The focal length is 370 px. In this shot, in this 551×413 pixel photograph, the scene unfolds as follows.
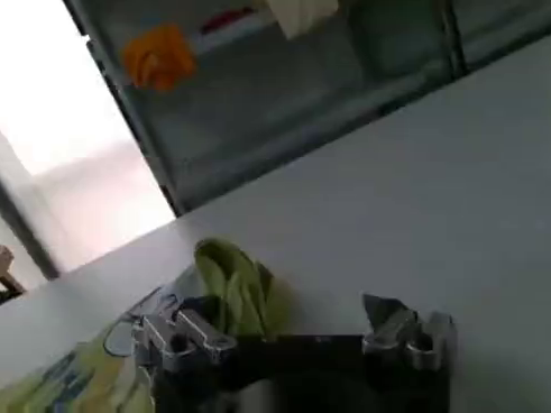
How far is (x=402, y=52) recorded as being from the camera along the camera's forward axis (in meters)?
1.376

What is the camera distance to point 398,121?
0.591m

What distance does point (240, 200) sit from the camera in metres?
0.548

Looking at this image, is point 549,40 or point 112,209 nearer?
point 549,40

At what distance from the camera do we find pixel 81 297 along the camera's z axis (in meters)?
0.447

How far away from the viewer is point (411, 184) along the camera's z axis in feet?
1.213

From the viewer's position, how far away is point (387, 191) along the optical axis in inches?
14.85

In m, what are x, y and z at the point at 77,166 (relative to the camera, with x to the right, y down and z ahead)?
(-0.853, -0.172, 1.573)

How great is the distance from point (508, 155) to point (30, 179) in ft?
5.718

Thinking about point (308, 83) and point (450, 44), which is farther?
point (308, 83)

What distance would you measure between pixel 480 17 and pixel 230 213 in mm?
1692

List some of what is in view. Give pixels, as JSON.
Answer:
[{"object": "shirt", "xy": [230, 286]}]

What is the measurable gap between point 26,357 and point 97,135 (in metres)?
1.377

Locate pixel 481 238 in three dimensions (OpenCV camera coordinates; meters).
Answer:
(0.139, 0.022, 0.251)

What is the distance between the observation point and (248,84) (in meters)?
1.461

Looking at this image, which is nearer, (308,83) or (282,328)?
(282,328)

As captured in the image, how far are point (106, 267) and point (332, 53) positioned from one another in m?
1.319

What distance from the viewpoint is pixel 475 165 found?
0.352 m
